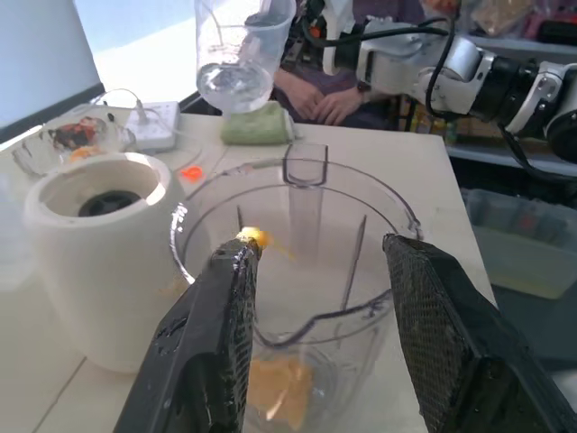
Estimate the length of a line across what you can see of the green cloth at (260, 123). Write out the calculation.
True span ≈ 13.0 cm
Opposite edges: (223, 126), (291, 121)
Apparent span = √((291 − 223)² + (126 − 121)²) = 68 px
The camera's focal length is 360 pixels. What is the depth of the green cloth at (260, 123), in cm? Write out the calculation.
Distance from the camera = focal length × true span / apparent span = 360 × 13.0 / 68 = 68.8 cm
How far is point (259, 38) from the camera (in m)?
0.310
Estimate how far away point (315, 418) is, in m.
0.270
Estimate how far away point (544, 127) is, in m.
0.320
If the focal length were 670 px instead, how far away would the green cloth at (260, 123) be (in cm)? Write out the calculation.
Distance from the camera = focal length × true span / apparent span = 670 × 13.0 / 68 = 128.1 cm
